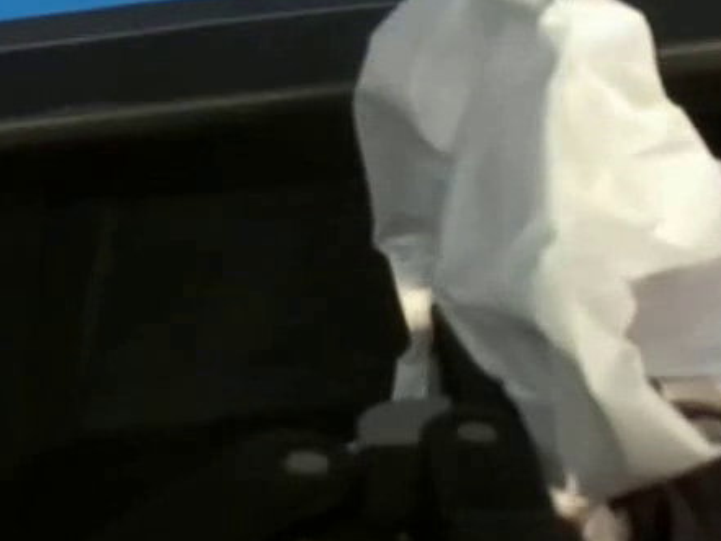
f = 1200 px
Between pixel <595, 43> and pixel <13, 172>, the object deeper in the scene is pixel <13, 172>.
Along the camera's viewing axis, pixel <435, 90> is 14.8 centimeters out.
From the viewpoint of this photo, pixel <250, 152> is 21.7 centimeters away.
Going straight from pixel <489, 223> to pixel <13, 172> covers 11.3 centimeters.
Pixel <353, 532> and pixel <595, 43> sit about 6.1 centimeters from each other.
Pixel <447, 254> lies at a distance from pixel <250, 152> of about 8.3 centimeters.
